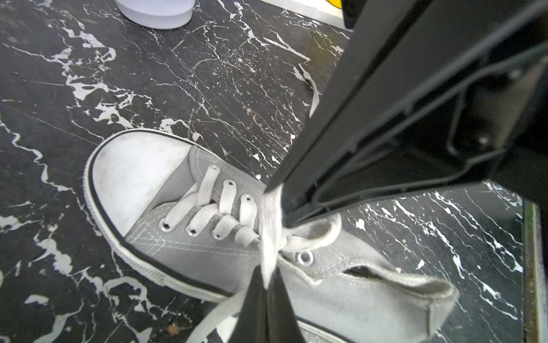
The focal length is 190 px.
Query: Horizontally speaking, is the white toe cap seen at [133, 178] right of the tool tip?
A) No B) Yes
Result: A
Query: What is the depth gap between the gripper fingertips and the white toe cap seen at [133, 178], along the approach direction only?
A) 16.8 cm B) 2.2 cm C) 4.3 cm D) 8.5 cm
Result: C
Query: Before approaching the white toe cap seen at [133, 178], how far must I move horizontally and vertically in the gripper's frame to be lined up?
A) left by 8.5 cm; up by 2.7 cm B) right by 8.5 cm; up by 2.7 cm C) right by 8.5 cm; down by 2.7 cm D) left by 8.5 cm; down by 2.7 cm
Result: A
